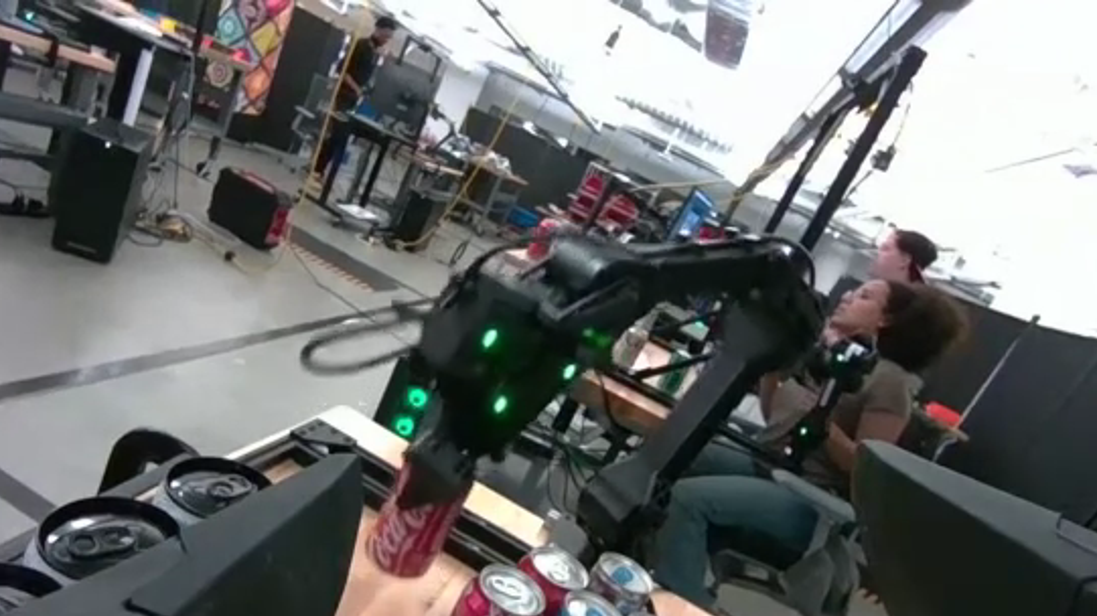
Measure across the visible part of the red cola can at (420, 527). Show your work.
True size: about 6.5 cm
Edges: (381, 508), (445, 540)
Size in pixels = sqrt((445 - 381)^2 + (540 - 508)^2) = 72 px
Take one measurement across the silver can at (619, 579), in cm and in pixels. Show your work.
True size: about 5.2 cm
Edges: (596, 561), (645, 600)
Size in pixels = sqrt((645 - 596)^2 + (600 - 561)^2) = 63 px
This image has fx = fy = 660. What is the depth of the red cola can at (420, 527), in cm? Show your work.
Distance = focal length * true size / size in pixels = 660 * 6.5 / 72 = 59.6 cm
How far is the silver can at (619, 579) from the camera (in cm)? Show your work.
Distance = focal length * true size / size in pixels = 660 * 5.2 / 63 = 54.5 cm
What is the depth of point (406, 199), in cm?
541.8
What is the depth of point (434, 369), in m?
0.50
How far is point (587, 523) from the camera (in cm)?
68.5
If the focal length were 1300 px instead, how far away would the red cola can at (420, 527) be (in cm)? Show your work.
Distance = focal length * true size / size in pixels = 1300 * 6.5 / 72 = 117.4 cm
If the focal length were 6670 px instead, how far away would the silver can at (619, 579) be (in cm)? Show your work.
Distance = focal length * true size / size in pixels = 6670 * 5.2 / 63 = 550.5 cm
